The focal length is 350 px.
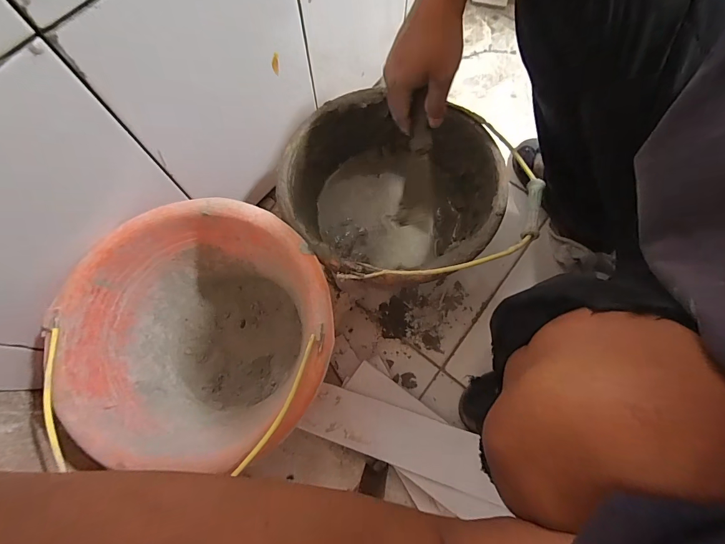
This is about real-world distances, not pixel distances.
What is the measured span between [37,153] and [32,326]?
199 mm

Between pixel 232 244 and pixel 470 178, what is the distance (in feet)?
1.102

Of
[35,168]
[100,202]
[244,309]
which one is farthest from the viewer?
[244,309]

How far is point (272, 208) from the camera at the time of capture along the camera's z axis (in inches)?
24.90

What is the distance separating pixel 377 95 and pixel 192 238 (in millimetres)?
308

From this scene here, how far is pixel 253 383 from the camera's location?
511 mm

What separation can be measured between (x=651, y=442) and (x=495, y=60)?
2.661 ft

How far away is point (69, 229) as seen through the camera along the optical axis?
43.4cm

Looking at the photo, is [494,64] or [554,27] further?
[494,64]

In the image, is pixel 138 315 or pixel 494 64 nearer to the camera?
pixel 138 315

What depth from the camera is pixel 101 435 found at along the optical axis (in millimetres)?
347

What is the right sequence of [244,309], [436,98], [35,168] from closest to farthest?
[436,98] < [35,168] < [244,309]

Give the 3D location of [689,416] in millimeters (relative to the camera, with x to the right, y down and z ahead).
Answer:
(129, 57, 138)

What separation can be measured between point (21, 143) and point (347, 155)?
1.269ft

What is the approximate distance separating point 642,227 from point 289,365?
1.429 feet

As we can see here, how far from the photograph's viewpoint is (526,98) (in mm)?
707

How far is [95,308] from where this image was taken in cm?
39.6

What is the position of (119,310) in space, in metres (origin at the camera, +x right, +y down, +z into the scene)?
(-0.297, 0.048, 0.428)

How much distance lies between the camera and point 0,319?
0.389 meters

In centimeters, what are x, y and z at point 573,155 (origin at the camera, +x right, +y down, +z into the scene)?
(28.3, -15.6, 47.1)

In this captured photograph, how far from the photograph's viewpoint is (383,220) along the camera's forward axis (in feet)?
1.701

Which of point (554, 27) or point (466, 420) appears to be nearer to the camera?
point (554, 27)

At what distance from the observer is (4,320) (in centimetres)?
39.0
